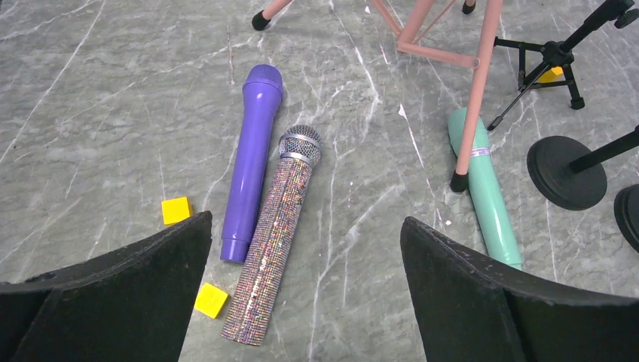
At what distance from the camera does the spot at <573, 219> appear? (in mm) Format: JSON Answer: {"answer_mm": 428}
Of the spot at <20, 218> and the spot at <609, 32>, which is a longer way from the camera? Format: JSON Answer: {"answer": "spot at <609, 32>"}
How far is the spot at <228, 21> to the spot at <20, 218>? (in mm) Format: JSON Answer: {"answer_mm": 348}
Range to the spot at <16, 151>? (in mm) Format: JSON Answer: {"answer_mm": 348}
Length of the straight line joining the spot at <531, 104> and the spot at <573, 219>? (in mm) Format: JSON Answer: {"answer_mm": 183}
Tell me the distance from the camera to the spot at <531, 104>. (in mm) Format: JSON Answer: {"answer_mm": 498}
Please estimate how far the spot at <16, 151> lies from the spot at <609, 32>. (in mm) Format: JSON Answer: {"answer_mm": 938}
